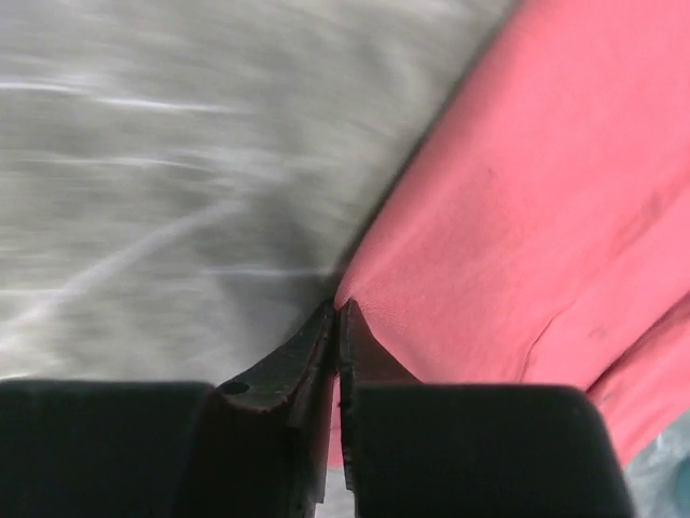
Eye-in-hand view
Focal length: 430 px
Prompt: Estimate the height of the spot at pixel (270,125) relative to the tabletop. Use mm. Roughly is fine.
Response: About 0 millimetres.

